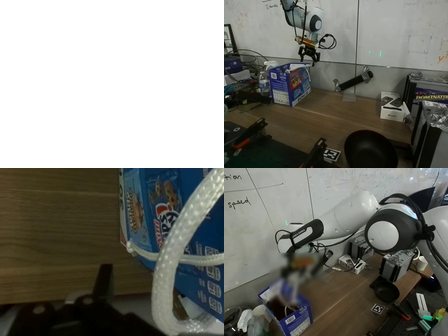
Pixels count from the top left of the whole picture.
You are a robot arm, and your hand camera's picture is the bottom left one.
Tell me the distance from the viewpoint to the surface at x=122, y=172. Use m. Its depth is about 0.334 m.
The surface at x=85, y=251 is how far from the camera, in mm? Close to 404 mm.
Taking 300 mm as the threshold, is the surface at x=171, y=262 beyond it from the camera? Nope.
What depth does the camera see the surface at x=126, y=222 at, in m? Depth: 0.334 m.
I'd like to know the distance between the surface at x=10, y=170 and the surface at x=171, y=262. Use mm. About 269 mm.
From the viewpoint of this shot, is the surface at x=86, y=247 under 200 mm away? Nope.
